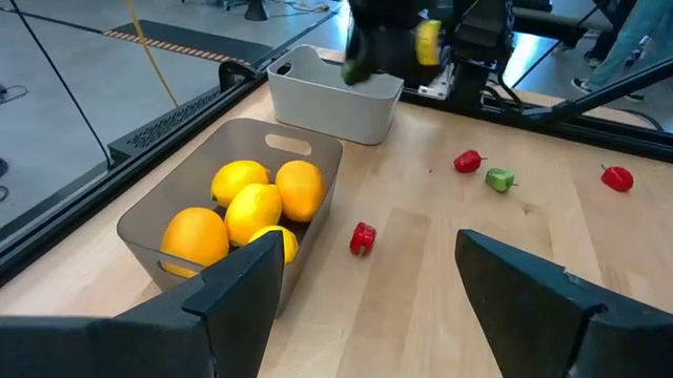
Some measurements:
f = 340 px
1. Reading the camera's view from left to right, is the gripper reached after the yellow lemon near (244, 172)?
yes
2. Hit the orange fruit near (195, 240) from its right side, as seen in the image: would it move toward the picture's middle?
no
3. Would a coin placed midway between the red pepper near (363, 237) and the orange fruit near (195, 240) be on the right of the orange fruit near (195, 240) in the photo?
yes
